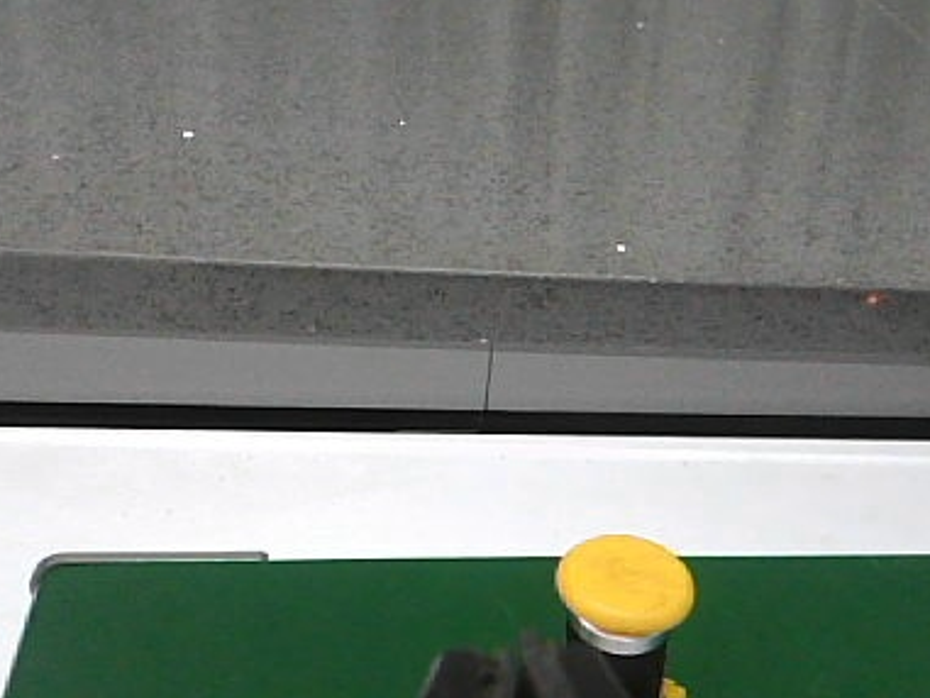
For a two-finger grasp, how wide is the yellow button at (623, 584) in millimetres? 34 mm
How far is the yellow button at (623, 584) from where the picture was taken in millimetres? 302 mm
